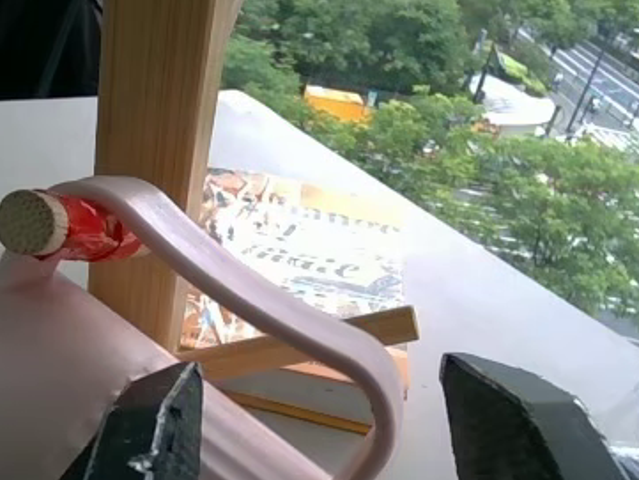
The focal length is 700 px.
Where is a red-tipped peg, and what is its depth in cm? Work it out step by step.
Pixel: (62, 224)
Edge pixels: (62, 259), (75, 198)
Size in the image = √((75 − 62)² + (259 − 198)²) = 62 px
True size ≈ 1.2 cm
Depth = focal length × true size / size in the image = 700 × 1.2 / 62 = 13.5 cm
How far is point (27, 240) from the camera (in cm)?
12.2
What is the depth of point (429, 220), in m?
0.572
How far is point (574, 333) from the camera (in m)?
0.477
